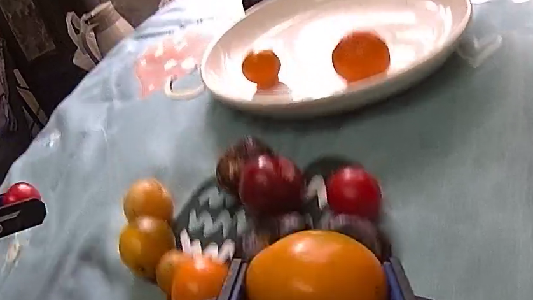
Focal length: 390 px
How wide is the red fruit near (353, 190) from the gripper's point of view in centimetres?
The estimated width of the red fruit near (353, 190) is 3.2 cm.
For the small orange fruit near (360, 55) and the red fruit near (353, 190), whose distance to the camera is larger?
Checking the small orange fruit near (360, 55) against the red fruit near (353, 190), the farther from the camera turns out to be the small orange fruit.
